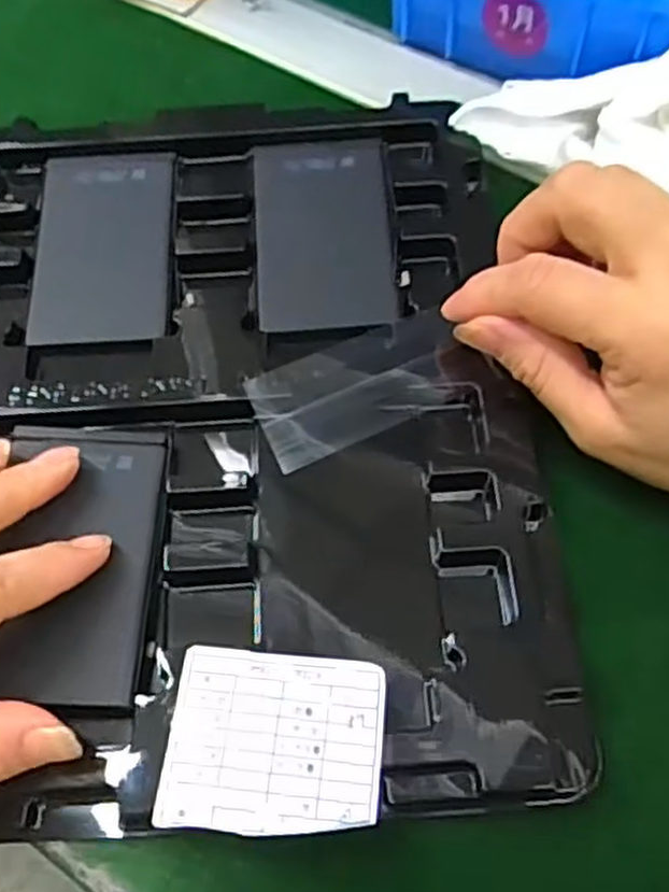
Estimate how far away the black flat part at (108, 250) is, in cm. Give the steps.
Edges: (100, 156), (100, 344)
Actual size ~ 7.5 cm
Size in pixels = 344 - 156 = 188 px
Focal length ~ 810 px
Depth = focal length * actual size / size in pixels = 810 * 7.5 / 188 = 32.3 cm
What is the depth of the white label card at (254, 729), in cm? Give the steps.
Edges: (167, 740), (383, 740)
Actual size ~ 6.1 cm
Size in pixels = 383 - 167 = 216 px
Depth = focal length * actual size / size in pixels = 810 * 6.1 / 216 = 22.9 cm
